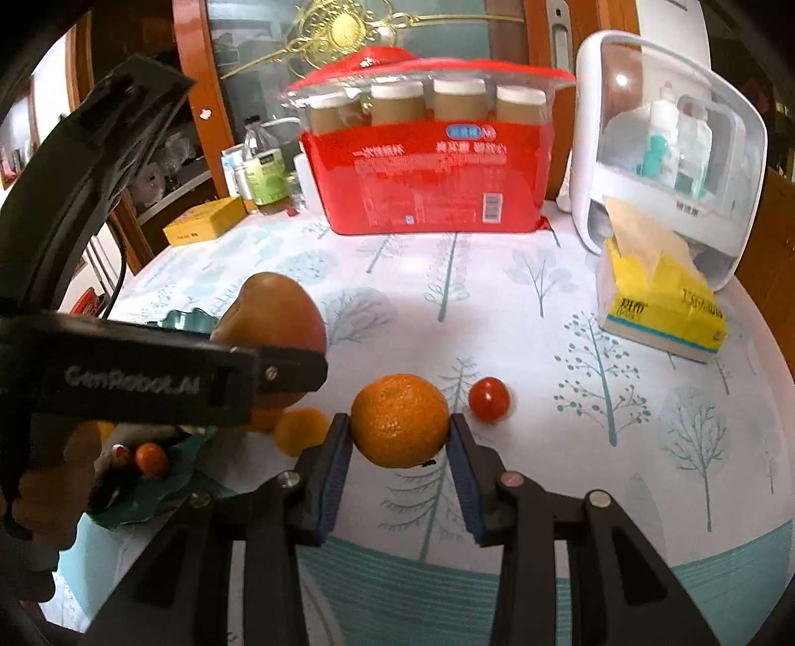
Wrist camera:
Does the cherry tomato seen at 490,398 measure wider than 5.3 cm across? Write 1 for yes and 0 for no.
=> 0
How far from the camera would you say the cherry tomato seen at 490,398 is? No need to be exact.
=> ~18 cm.
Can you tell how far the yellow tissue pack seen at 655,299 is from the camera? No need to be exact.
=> ~18 cm.
